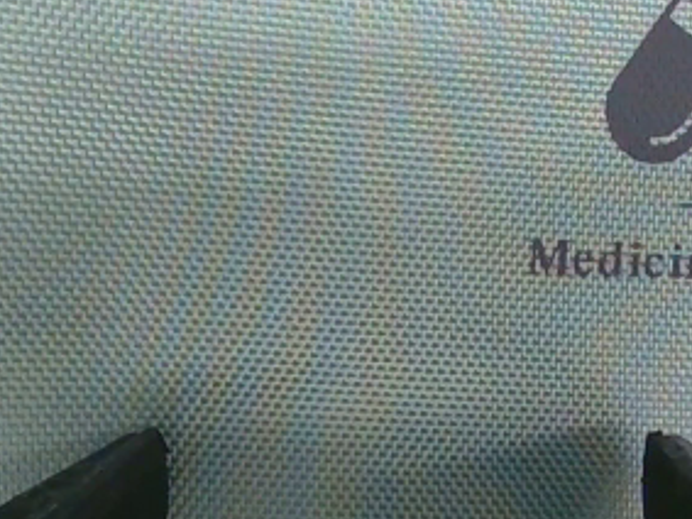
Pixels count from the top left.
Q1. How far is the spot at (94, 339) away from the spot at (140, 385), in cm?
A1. 0.9 cm.

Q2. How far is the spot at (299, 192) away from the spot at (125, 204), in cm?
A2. 2.5 cm.

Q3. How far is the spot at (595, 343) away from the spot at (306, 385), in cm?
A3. 4.6 cm.

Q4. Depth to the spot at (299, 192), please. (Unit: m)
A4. 0.143 m.

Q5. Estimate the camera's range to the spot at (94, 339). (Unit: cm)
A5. 14.1 cm.

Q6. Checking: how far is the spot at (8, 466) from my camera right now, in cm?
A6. 14.1 cm.

